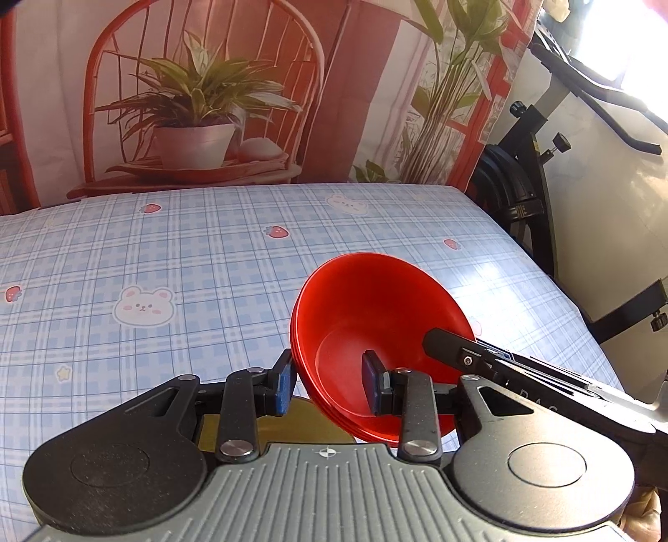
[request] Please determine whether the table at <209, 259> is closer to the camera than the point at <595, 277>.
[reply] yes
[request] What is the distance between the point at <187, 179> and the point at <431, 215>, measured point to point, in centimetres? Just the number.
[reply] 43.4
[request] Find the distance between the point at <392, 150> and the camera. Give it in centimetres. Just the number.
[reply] 63.6
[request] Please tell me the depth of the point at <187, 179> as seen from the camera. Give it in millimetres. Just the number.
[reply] 495
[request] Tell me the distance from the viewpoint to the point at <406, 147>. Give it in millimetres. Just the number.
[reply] 641
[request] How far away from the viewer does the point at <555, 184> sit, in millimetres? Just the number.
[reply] 846
